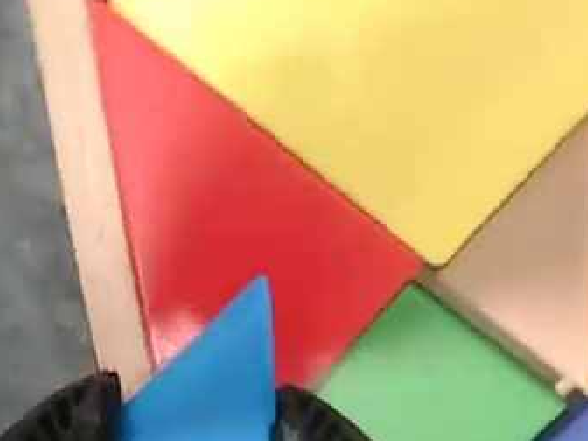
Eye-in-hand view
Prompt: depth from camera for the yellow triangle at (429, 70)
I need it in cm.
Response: approximately 12.8 cm

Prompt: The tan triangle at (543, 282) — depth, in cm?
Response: approximately 13.5 cm

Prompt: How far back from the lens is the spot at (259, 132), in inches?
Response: approximately 5.2 in

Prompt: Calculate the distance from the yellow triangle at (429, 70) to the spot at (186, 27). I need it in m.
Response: approximately 0.039 m

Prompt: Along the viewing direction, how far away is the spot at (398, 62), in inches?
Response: approximately 5.0 in

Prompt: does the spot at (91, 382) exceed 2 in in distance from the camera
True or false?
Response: true

